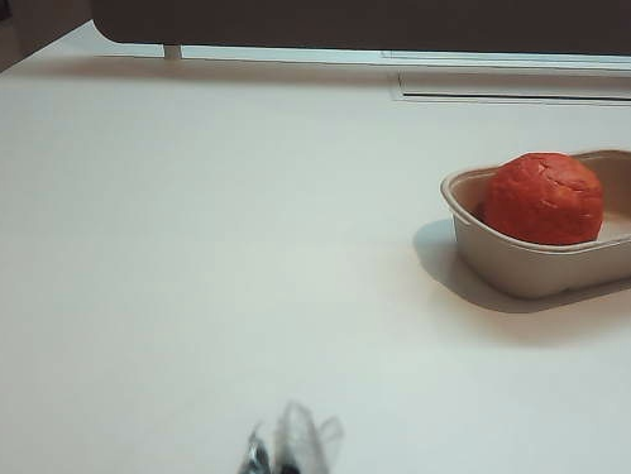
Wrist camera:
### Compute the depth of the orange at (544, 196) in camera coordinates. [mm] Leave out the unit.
347

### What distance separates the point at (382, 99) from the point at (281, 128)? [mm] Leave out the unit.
153

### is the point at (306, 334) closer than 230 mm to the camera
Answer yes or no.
No

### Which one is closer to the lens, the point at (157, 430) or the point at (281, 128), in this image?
point at (157, 430)

